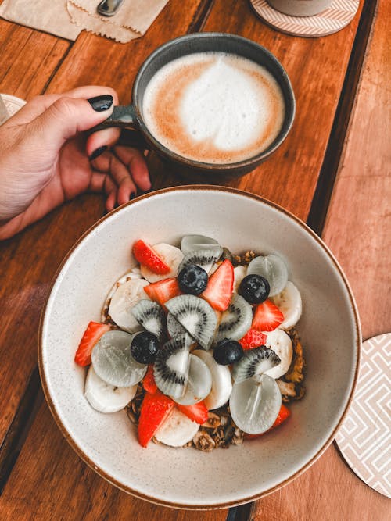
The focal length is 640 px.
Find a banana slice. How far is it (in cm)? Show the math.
Pixel: (217, 380)
Opposite edges: (208, 351), (222, 405)
Size in the image = √((222 − 208)² + (405 − 351)²) = 56 px
Actual size ≈ 3.2 cm
Depth = focal length × actual size ÷ size in the image = 640 × 3.2 ÷ 56 = 36.6 cm
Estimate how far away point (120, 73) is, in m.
0.48
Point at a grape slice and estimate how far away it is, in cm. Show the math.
Pixel: (255, 404)
Opposite edges: (245, 432), (265, 374)
Size in the image = √((265 − 245)² + (432 − 374)²) = 61 px
Actual size ≈ 3.4 cm
Depth = focal length × actual size ÷ size in the image = 640 × 3.4 ÷ 61 = 35.7 cm
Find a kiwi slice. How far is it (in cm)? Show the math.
Pixel: (173, 365)
Opposite edges: (168, 394), (178, 335)
Size in the image = √((178 − 168)² + (394 − 335)²) = 60 px
Actual size ≈ 3.3 cm
Depth = focal length × actual size ÷ size in the image = 640 × 3.3 ÷ 60 = 35.2 cm
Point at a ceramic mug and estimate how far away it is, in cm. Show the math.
Pixel: (184, 50)
Opposite edges: (98, 128), (287, 75)
Size in the image = √((287 − 98)² + (128 − 75)²) = 196 px
Actual size ≈ 12.4 cm
Depth = focal length × actual size ÷ size in the image = 640 × 12.4 ÷ 196 = 40.5 cm
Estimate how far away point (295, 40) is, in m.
0.50
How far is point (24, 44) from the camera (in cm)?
48.9
